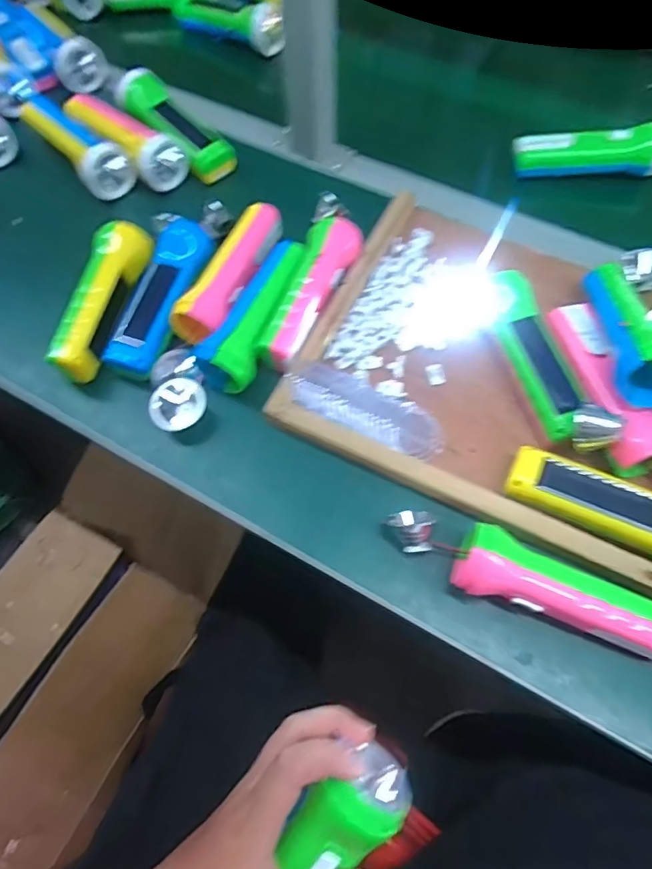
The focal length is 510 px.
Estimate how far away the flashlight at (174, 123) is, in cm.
59.2
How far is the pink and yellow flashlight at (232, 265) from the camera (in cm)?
49.4
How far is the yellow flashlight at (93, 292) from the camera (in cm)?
49.0
